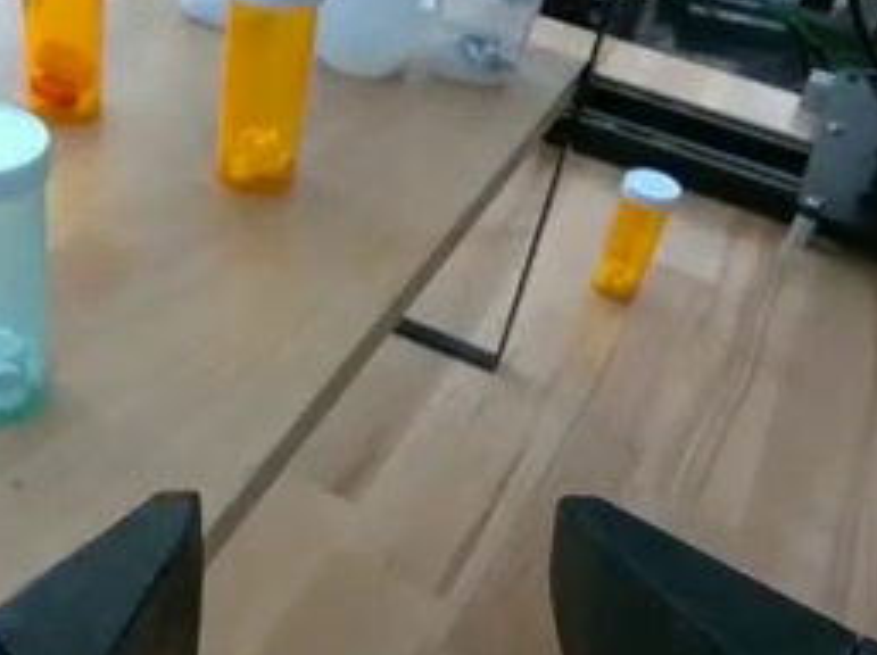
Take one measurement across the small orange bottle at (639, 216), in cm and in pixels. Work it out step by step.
Actual span ≈ 6.6 cm
Edges: (604, 296), (659, 171)
Apparent span = √((659 − 604)² + (296 − 171)²) = 137 px
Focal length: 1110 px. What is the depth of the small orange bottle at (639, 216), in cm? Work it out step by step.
Depth = focal length × actual span ÷ apparent span = 1110 × 6.6 ÷ 137 = 53.5 cm
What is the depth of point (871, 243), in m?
0.59
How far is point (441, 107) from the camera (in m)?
0.36
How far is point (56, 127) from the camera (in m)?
0.33
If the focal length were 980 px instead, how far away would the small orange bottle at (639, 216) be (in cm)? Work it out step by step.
Depth = focal length × actual span ÷ apparent span = 980 × 6.6 ÷ 137 = 47.2 cm
